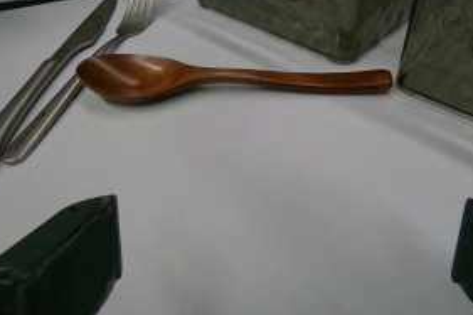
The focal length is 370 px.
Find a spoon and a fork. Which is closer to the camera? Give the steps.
Spoon: pixel (132, 78), depth ≈ 21.1 cm
Fork: pixel (140, 0), depth ≈ 30.3 cm
Depths: 21.1 < 30.3
Answer: spoon
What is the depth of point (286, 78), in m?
0.209
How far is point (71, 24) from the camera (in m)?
0.296
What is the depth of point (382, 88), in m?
0.200
